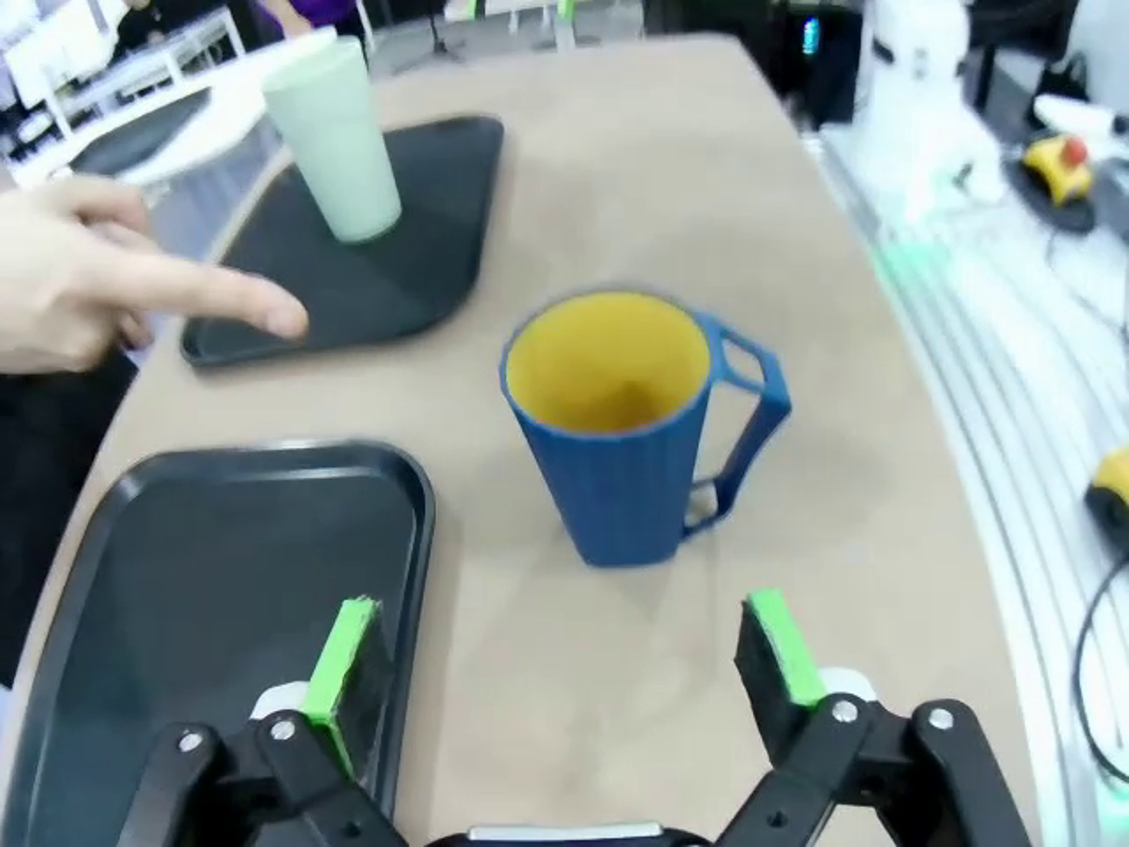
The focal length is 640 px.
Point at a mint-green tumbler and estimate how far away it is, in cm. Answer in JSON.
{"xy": [320, 97], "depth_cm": 40.8}
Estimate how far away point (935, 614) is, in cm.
26.2
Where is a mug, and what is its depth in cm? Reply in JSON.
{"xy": [609, 371], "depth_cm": 27.6}
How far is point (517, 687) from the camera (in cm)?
27.4
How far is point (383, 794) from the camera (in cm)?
23.4
